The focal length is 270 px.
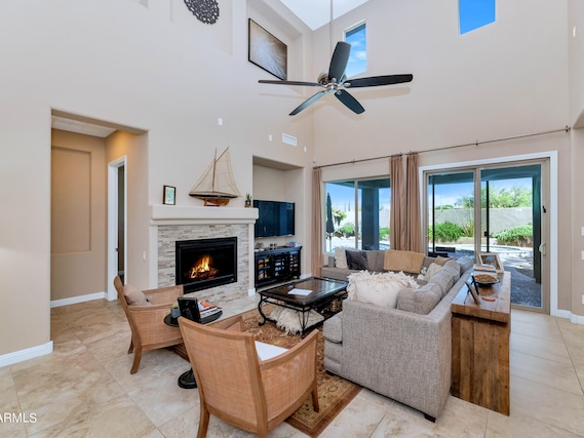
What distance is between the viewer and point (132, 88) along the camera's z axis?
3.78 meters

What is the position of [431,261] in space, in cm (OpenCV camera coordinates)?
(251, 75, 488)

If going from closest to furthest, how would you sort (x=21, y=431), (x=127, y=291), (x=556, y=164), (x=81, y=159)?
(x=21, y=431) < (x=127, y=291) < (x=556, y=164) < (x=81, y=159)

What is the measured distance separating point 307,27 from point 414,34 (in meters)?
2.68

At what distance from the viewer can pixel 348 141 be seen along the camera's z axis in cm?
633

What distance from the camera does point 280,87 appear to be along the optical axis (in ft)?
19.8

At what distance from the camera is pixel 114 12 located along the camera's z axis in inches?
142

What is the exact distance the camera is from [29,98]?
293cm

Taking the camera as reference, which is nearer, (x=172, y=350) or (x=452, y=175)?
(x=172, y=350)

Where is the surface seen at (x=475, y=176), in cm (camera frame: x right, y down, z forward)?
(326, -75, 481)

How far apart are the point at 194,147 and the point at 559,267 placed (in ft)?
19.5

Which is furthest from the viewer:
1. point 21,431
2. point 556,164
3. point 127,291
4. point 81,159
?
point 81,159

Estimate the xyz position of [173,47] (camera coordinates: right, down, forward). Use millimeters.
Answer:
(-1856, -2699, 4260)

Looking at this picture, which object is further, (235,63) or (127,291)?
(235,63)

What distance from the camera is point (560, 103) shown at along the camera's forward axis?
159 inches

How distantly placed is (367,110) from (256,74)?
2512 millimetres

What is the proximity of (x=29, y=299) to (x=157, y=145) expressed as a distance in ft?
7.91

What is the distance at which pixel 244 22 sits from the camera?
17.4ft

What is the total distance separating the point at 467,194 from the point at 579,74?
2095 mm

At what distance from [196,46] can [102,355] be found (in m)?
4.70

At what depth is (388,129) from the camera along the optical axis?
18.8 ft

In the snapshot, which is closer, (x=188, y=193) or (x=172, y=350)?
(x=172, y=350)

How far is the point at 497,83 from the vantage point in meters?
4.54
